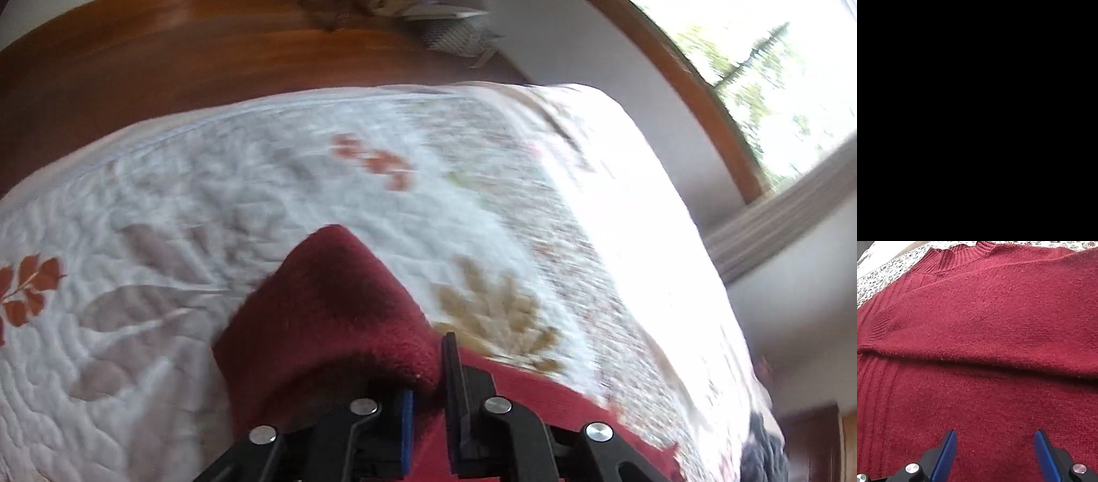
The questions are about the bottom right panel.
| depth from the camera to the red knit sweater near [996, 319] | 168 millimetres |
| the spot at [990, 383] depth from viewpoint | 141 millimetres |
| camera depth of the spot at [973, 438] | 127 millimetres |
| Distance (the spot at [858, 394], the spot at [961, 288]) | 185 millimetres |
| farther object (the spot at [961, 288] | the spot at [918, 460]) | the spot at [961, 288] |
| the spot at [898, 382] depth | 180 millimetres |
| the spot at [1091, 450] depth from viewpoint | 92 millimetres |
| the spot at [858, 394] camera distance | 201 millimetres |
